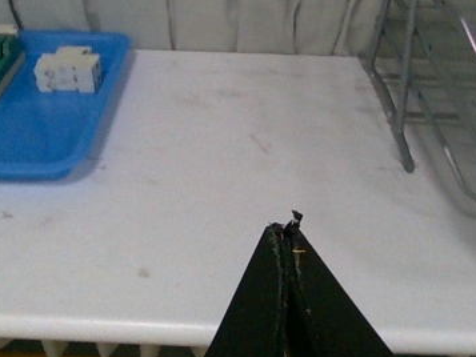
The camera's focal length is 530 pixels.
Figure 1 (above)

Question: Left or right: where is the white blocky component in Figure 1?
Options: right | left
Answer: left

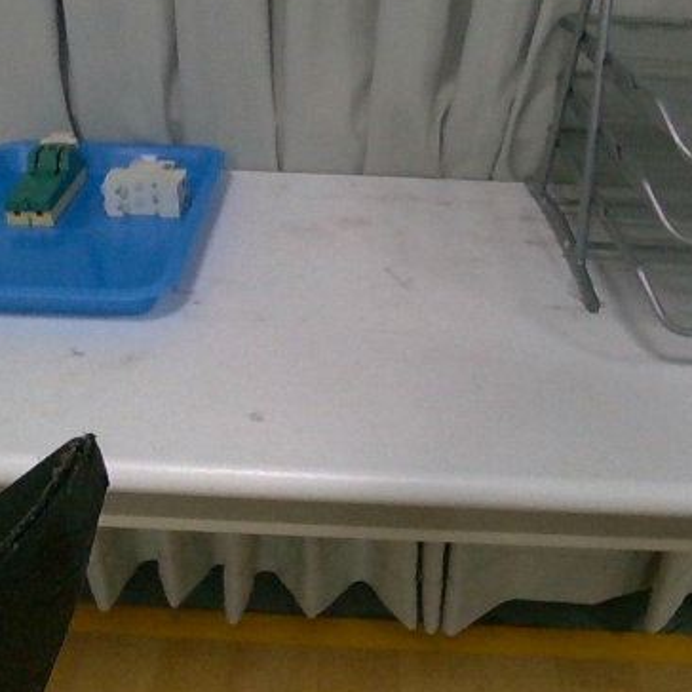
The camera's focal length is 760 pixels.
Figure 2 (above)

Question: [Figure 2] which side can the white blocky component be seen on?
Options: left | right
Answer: left

